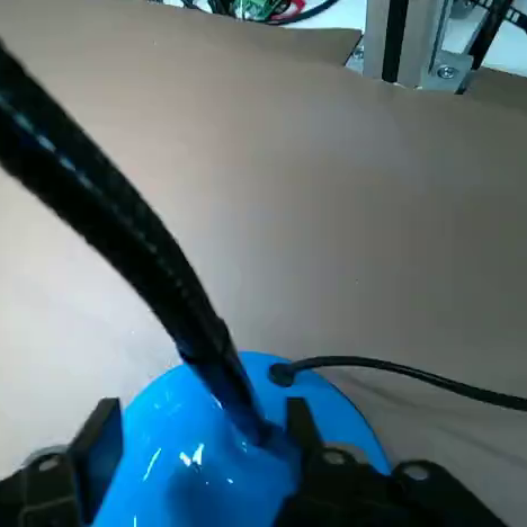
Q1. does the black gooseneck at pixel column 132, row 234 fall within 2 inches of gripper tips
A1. No

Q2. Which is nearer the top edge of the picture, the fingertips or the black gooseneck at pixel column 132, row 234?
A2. The black gooseneck at pixel column 132, row 234

